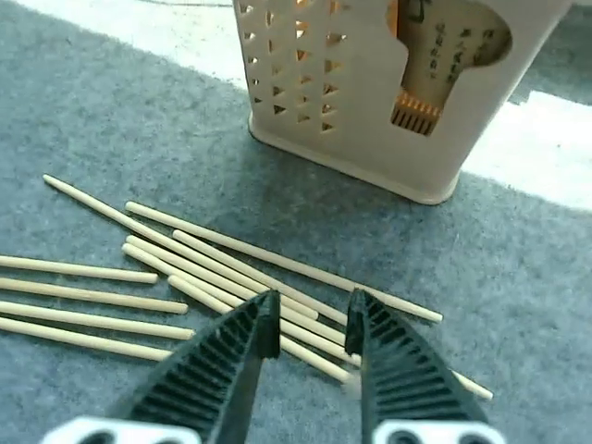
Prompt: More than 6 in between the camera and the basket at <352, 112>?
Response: Yes

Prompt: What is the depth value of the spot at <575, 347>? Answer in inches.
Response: 8.8 in

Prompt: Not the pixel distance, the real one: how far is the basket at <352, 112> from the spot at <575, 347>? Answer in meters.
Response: 0.173 m

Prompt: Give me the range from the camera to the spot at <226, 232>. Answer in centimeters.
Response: 24.9 cm

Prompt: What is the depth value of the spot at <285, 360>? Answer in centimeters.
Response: 21.6 cm

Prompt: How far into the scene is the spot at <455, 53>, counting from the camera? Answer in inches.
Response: 6.8 in

